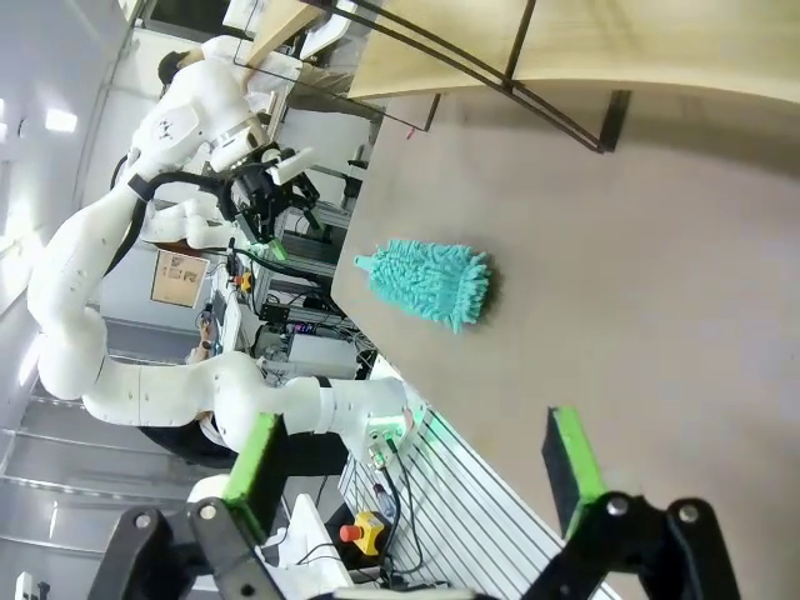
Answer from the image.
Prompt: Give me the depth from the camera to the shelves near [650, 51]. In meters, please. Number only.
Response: 0.236

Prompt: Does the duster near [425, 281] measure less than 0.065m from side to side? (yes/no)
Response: no

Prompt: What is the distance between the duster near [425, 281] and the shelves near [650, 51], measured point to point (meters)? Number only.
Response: 0.433

